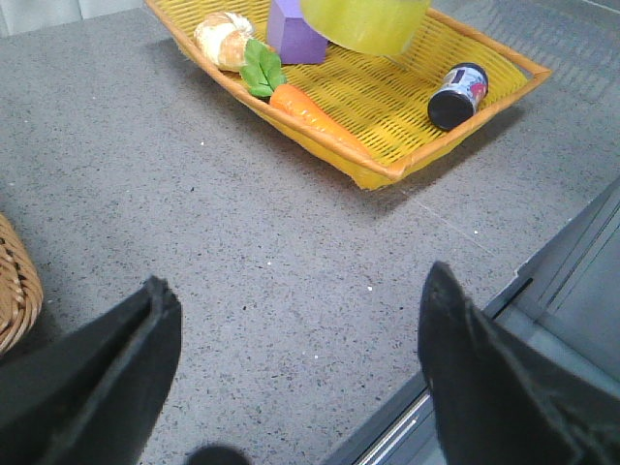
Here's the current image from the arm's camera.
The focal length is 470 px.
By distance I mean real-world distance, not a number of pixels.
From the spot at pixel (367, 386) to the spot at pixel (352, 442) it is 36 mm.
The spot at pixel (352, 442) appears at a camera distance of 285 mm.
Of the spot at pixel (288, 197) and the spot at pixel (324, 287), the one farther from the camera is the spot at pixel (288, 197).
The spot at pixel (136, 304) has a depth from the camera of 93 mm.
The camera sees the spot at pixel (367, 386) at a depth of 308 mm.
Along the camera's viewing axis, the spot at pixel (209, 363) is 311 mm out.
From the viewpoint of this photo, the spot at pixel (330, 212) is 420 mm away.
